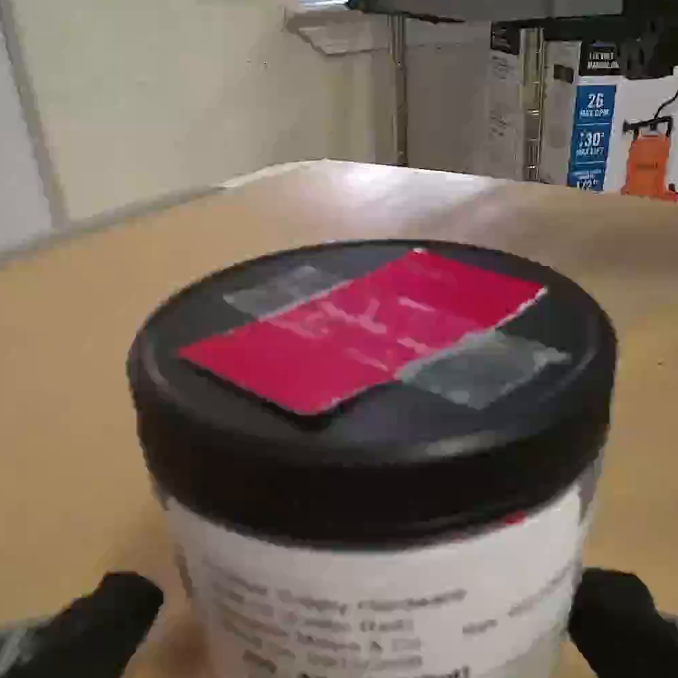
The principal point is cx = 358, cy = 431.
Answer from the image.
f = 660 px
**Question:** Measured from the camera, what are the coordinates of the white label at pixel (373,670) along x right, y down, z forward? Please use inches.
**Answer:** (0.1, 1.2, 3.4)

**Question:** Provide the 3D position vector of the black lid in the camera's frame, axes x right, y down, z forward, in inches.
**Answer:** (0.1, 0.1, 2.5)

